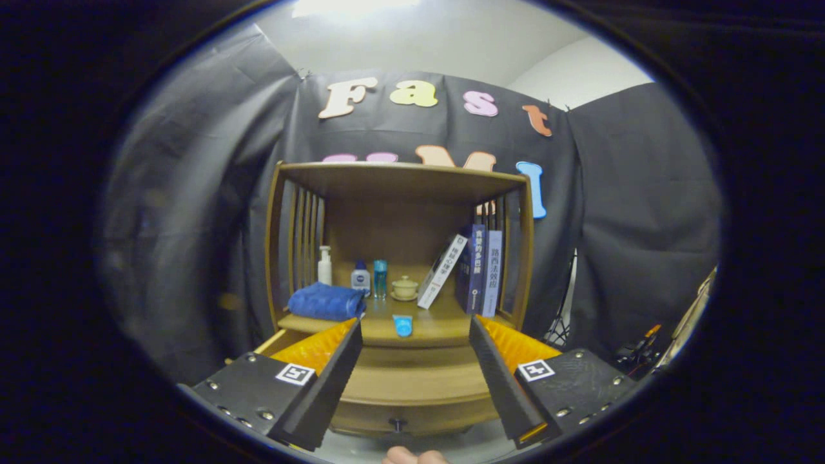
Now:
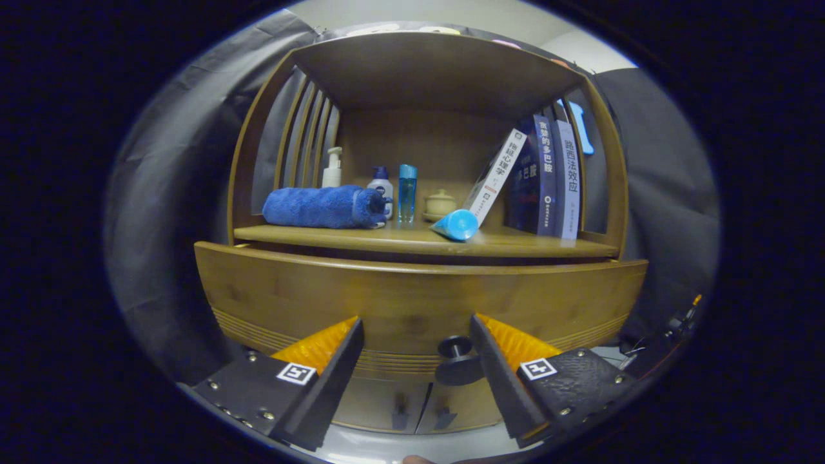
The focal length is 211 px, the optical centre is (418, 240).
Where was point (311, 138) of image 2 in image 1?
[307, 235]
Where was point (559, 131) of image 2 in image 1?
[489, 240]
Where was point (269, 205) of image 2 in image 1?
[294, 305]
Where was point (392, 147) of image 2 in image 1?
[368, 236]
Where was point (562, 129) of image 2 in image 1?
[492, 238]
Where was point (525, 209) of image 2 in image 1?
[462, 292]
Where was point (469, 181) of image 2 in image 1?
[427, 265]
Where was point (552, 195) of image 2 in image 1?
[478, 289]
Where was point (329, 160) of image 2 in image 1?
[321, 254]
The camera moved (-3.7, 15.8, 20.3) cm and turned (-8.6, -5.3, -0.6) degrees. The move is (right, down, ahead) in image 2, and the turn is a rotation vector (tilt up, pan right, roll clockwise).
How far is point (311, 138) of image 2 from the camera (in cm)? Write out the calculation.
Same point in image 1: (307, 235)
Lens distortion: too large to triangulate
Estimated depth ≈ 34.9 cm
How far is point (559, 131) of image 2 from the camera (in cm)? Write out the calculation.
Same point in image 1: (489, 240)
Lens distortion: too large to triangulate
Estimated depth ≈ 26.5 cm
